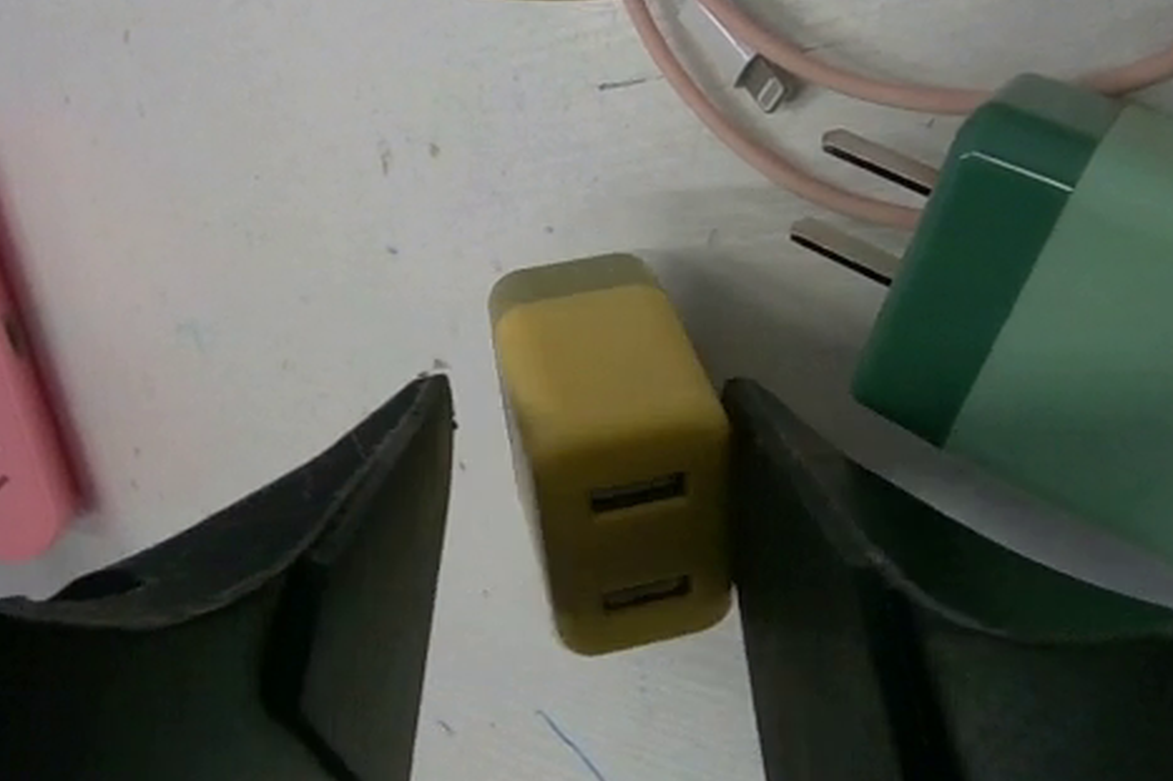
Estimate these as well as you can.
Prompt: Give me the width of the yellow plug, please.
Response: It's about 2.7 cm across.

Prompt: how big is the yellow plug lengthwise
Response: I'd say 5.6 cm.

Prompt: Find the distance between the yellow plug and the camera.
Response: That's 12.3 cm.

